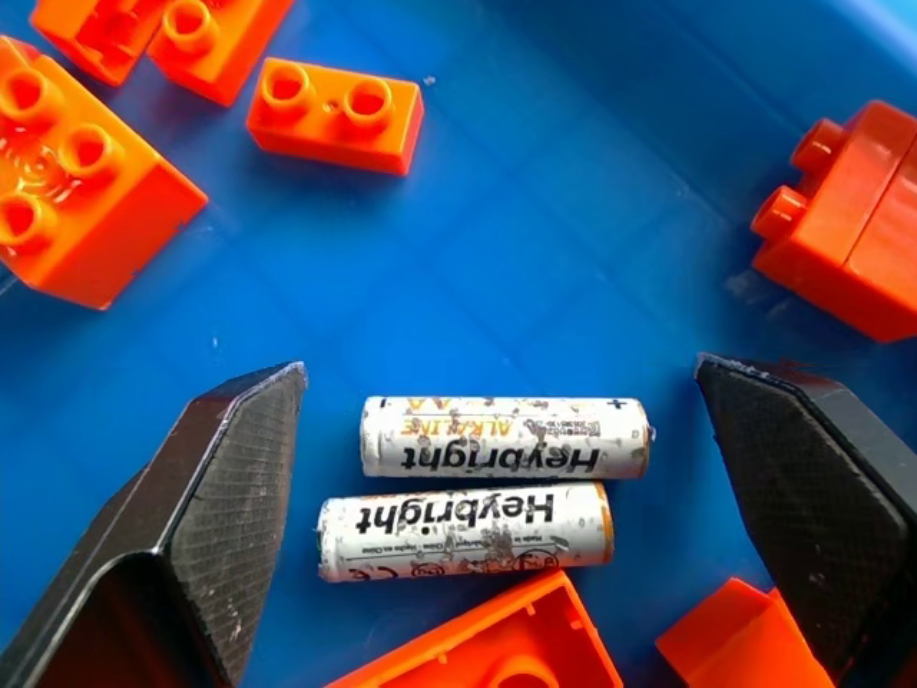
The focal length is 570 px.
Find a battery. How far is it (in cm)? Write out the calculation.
Pixel: (539, 526)
Endpoints: (319, 542), (612, 522)
Span in pixels = √((612 - 319)² + (542 - 522)²) = 294 px
True span ≈ 4.8 cm
Distance from the camera = focal length · true span / span in pixels = 570 · 4.8 / 294 = 9.3 cm
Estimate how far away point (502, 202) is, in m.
0.115
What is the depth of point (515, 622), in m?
0.092
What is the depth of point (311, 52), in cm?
12.1
